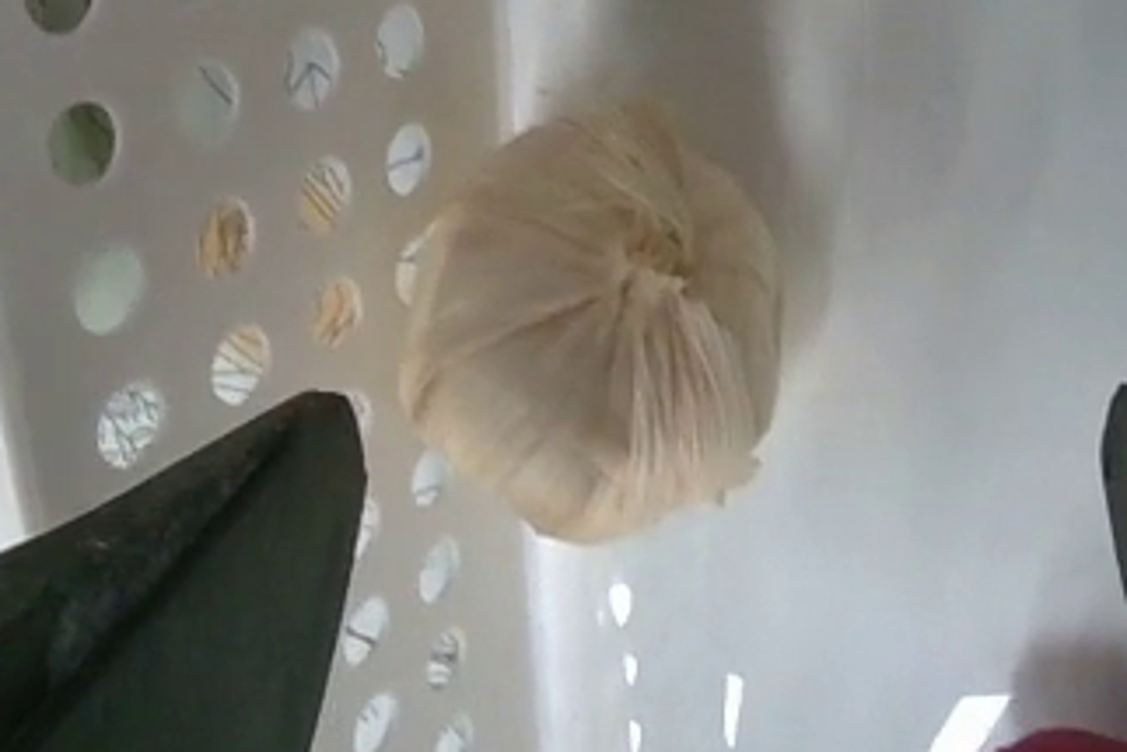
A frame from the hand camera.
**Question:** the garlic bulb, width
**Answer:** 1.8 inches

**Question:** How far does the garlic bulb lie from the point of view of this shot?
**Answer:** 6.5 inches

